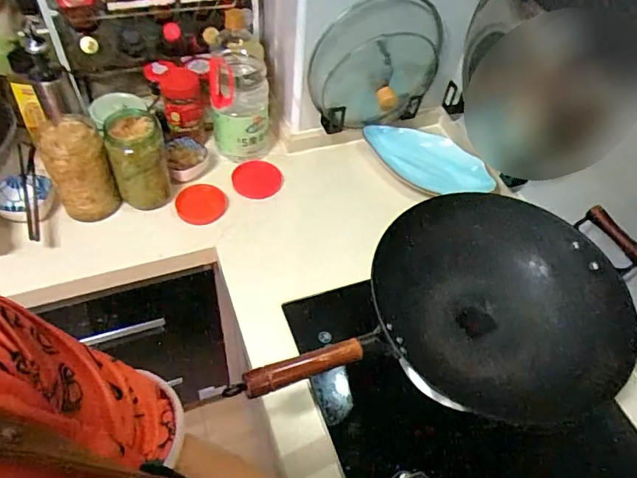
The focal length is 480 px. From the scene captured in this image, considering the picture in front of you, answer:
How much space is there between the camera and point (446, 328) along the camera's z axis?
766 mm

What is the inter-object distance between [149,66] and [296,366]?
69.1cm

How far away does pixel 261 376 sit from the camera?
540 mm

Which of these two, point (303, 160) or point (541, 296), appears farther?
point (303, 160)

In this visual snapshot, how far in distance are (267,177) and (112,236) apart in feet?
1.083

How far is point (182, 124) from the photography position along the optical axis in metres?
0.961

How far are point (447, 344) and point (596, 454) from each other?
0.776 ft

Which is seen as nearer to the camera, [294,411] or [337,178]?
[294,411]

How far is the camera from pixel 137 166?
824mm

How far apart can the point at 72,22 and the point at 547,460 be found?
1103mm

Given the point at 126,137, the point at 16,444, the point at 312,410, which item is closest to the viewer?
the point at 16,444

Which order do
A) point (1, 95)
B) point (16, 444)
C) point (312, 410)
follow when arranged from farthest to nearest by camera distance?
point (1, 95) → point (312, 410) → point (16, 444)

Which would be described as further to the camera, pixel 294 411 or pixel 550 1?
pixel 550 1

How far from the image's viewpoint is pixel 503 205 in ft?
2.541

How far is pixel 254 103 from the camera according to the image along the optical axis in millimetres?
949

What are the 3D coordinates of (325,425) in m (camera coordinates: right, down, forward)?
(0.011, 0.267, 0.689)

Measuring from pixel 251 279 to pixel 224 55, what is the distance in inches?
16.57

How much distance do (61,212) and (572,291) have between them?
0.874m

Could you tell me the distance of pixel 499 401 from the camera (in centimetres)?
70.7

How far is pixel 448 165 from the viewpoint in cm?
99.3

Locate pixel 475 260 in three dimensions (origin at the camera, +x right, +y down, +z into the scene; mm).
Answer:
(252, 34, 775)

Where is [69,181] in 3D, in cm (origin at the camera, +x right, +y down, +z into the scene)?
(-41.0, -9.4, 79.5)

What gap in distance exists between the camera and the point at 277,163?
40.15 inches
